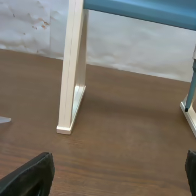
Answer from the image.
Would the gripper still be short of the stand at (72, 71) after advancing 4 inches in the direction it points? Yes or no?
Yes.

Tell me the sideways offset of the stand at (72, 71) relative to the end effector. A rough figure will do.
Left by 3 inches.

